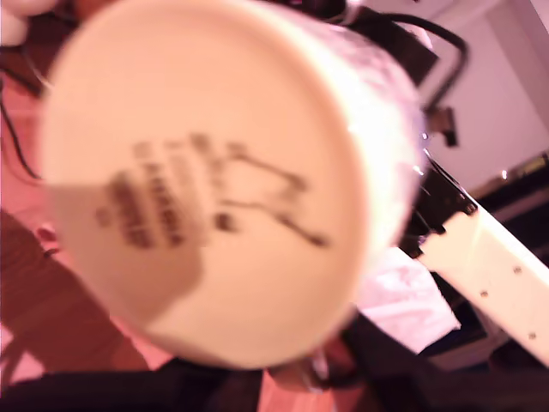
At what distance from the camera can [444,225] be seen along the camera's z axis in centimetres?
26.8

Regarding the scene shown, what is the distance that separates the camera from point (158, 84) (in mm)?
70

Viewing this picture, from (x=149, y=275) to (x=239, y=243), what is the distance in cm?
2.0

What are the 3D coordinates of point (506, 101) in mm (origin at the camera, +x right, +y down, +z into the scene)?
(1972, -992, 3456)

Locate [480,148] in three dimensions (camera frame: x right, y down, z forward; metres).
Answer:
(1.786, -0.587, 3.539)

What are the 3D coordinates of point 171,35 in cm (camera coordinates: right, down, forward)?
(-2.0, -3.1, 6.8)

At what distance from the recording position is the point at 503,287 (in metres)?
0.290

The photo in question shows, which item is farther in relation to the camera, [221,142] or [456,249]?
[456,249]

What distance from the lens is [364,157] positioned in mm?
68

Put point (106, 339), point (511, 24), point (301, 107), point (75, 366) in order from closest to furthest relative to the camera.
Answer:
point (301, 107) → point (75, 366) → point (106, 339) → point (511, 24)

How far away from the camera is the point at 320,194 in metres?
0.065

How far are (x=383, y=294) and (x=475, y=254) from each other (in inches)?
40.44

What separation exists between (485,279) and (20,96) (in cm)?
47.3

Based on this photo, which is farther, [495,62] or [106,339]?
[495,62]

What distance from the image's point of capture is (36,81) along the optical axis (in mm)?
437

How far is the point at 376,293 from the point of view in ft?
4.152

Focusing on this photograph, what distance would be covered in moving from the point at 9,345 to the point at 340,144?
31.8cm

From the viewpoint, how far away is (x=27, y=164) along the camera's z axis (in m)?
0.374

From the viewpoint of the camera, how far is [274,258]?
0.240 feet

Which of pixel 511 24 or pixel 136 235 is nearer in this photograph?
pixel 136 235

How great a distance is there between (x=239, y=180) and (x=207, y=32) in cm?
2.6

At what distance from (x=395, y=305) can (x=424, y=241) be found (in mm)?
1048

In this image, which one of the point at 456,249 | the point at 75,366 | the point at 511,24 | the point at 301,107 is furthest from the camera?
the point at 511,24
